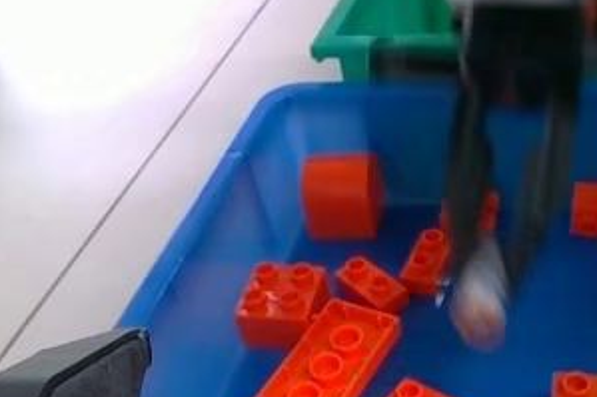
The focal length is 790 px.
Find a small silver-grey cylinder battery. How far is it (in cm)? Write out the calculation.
Location: (476, 298)
Edges: (454, 292), (508, 292)
Span in the image = 508 - 454 = 54 px
True span: about 1.8 cm
Distance from the camera = focal length * true span / span in the image = 790 * 1.8 / 54 = 26.3 cm
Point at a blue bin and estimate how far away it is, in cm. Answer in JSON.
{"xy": [206, 226], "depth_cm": 28.2}
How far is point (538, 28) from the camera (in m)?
0.217
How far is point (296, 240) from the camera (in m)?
0.350
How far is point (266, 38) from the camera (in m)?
0.543
